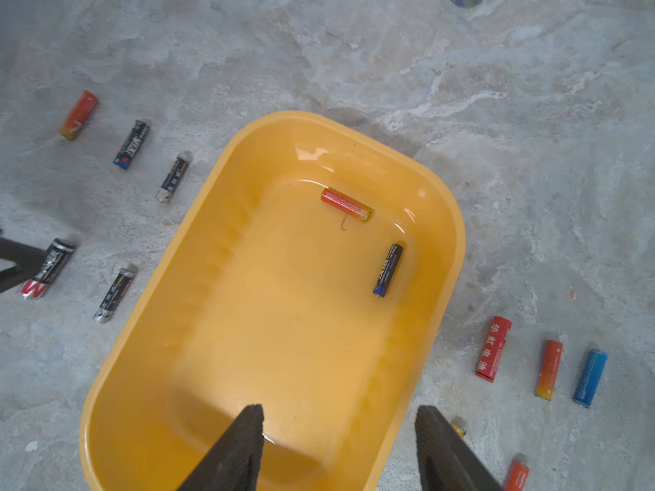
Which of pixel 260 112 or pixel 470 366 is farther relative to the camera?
pixel 260 112

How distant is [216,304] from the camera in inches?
9.18

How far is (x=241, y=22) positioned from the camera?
11.69 inches

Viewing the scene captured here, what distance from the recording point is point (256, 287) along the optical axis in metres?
0.235

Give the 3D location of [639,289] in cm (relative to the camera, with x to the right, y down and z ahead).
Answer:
(27.1, 3.5, 22.6)

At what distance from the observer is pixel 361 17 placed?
29.0cm

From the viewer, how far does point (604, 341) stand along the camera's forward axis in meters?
0.218

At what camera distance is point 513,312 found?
0.741ft

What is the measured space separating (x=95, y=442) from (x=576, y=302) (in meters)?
0.359

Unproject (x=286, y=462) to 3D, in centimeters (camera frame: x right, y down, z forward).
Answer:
(-3.1, 15.6, 20.5)

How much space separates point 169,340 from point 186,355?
28 mm

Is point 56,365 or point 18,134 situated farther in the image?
point 18,134

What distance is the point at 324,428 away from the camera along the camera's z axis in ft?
0.688

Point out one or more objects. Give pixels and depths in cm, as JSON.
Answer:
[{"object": "plain red battery", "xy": [346, 205], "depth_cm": 23.5}, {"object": "grey marbled table", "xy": [552, 170], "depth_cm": 25.0}, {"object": "shallow yellow plastic storage box", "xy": [221, 339], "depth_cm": 22.7}]

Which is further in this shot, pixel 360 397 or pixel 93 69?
pixel 93 69

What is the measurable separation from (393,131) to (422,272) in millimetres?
129

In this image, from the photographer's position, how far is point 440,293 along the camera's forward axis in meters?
0.170

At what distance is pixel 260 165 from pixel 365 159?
0.262 feet
